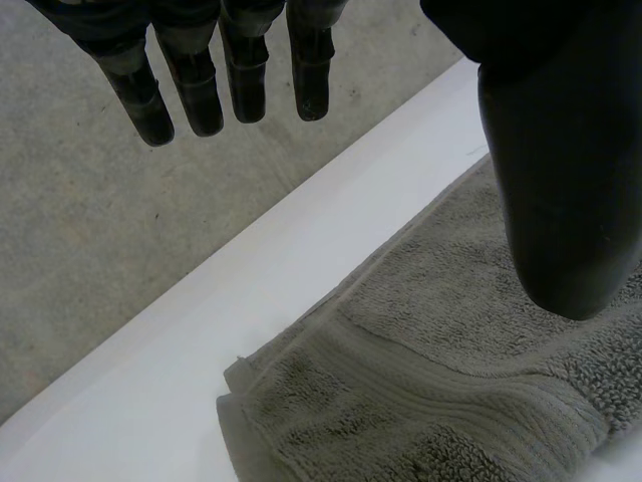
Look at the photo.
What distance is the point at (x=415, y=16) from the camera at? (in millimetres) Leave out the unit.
798
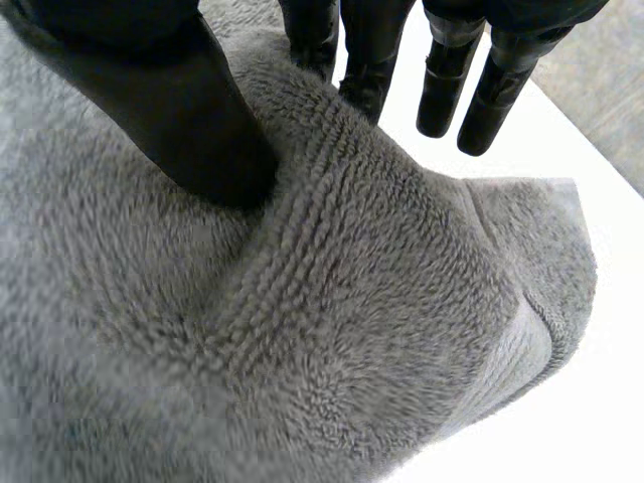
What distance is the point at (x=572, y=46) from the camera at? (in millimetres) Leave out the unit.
597
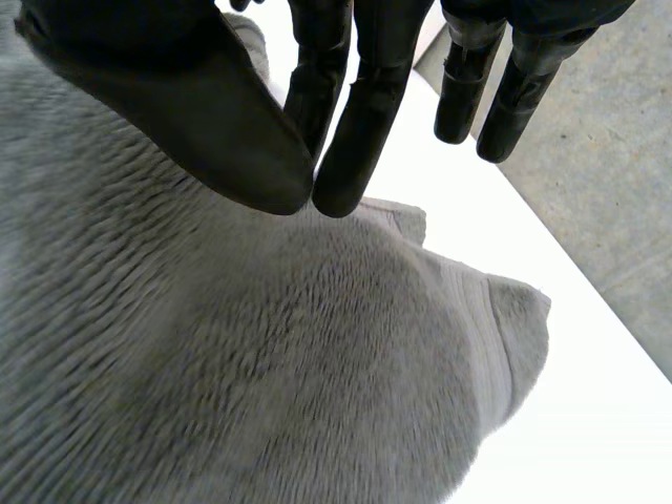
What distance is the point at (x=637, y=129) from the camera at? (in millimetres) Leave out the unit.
534
